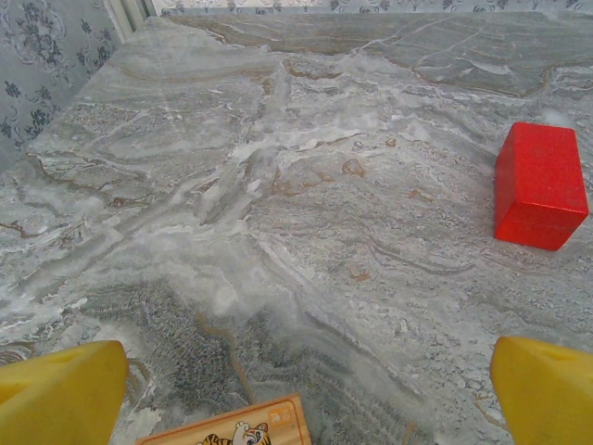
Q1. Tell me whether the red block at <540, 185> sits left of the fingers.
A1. No.

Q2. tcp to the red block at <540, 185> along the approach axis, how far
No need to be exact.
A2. Around 3 inches forward.

